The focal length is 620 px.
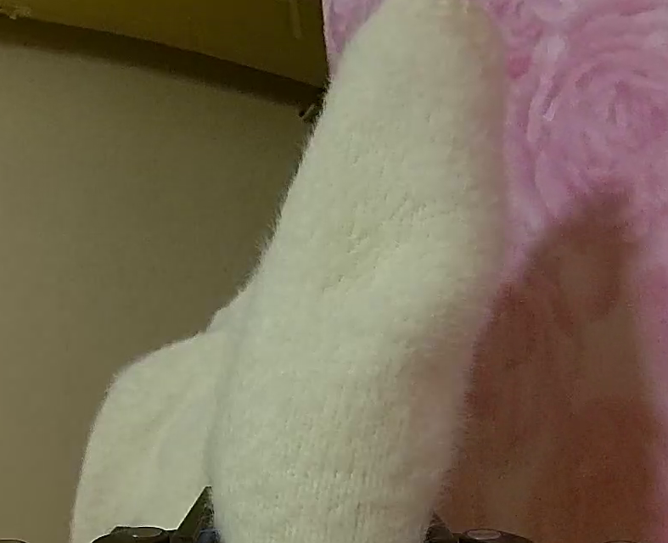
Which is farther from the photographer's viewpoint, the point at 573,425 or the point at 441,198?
the point at 573,425

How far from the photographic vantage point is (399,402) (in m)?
0.103

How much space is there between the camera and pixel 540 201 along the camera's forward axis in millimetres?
306

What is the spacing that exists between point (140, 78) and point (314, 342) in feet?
4.597

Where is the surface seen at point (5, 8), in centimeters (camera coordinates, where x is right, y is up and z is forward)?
(-66.5, 56.5, 108.1)

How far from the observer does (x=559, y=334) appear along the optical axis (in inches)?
10.95

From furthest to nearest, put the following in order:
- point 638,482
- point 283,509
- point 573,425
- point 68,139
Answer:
point 68,139 > point 573,425 > point 638,482 > point 283,509

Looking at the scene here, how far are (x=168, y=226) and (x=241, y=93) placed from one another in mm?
427

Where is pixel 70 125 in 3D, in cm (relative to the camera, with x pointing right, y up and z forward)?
(-55.2, 32.2, 122.0)

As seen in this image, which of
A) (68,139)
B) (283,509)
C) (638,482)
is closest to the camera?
(283,509)

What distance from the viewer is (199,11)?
4.460 ft

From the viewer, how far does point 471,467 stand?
29.8 cm

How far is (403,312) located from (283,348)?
0.022 meters

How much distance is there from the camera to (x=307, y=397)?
0.104 metres

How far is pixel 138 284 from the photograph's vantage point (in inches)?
46.72

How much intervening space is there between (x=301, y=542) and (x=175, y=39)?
4.505 feet

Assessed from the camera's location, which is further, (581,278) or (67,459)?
(67,459)

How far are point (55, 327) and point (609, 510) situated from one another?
105.1 cm

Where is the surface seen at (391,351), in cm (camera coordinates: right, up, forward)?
(1.0, -1.4, 10.5)

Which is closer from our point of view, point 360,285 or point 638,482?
point 360,285

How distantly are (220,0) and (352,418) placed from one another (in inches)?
59.11

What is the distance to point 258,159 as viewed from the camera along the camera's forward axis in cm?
144.5

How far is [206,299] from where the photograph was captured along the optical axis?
1.249m
